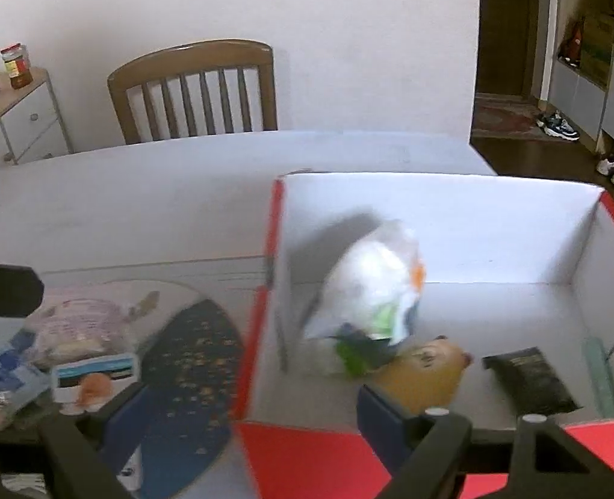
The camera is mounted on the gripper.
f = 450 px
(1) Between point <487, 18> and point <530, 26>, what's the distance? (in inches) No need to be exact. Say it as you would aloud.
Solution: Thirteen inches.
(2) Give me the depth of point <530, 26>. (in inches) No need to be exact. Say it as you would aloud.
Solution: Ninety-eight inches.
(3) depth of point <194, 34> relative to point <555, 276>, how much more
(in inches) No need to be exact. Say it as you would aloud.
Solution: Twenty-nine inches.
